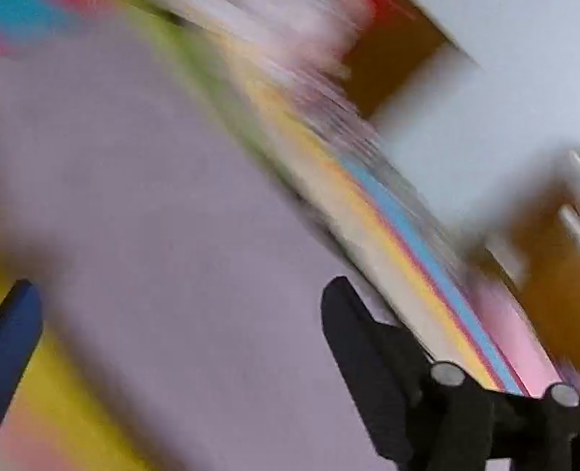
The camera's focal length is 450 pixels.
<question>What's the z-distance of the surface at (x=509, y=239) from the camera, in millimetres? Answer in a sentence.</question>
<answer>The surface at (x=509, y=239) appears at a camera distance of 1574mm.</answer>
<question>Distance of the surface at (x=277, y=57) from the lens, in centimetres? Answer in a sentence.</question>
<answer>From the viewpoint of this photo, the surface at (x=277, y=57) is 100.3cm away.</answer>
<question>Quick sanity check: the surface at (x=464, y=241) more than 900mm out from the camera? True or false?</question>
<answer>true</answer>
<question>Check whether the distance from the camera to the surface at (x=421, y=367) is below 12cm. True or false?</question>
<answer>true</answer>
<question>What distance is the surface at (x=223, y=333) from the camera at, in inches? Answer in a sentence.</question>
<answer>The estimated depth of the surface at (x=223, y=333) from the camera is 8.1in.</answer>
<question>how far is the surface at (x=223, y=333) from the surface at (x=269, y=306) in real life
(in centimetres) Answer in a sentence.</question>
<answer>The surface at (x=269, y=306) and the surface at (x=223, y=333) sit about 3.5cm from each other.</answer>
